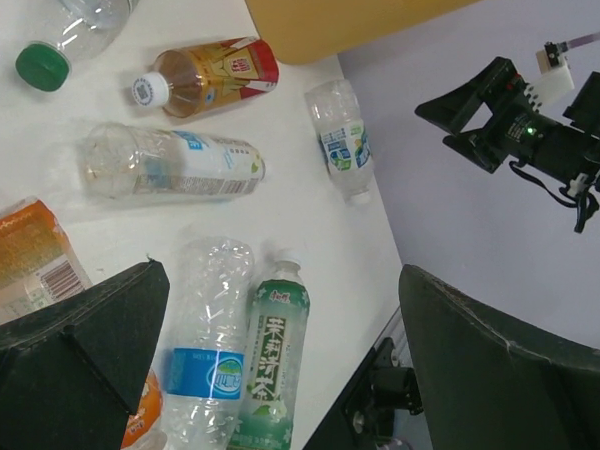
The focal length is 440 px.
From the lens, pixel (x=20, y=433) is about 2.8 in away.
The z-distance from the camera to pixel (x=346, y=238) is 28.0 in.
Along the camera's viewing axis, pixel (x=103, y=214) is 14.5 in out.
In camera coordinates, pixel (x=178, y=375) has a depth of 14.5 in.
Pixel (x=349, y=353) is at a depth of 26.2 in.
